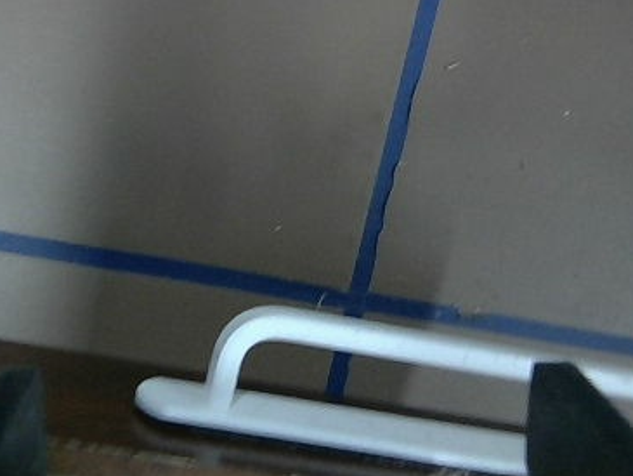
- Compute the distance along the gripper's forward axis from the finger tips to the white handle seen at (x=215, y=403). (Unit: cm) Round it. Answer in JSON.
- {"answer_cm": 8}
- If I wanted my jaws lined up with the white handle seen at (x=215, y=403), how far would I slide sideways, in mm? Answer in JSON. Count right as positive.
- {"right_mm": -17}
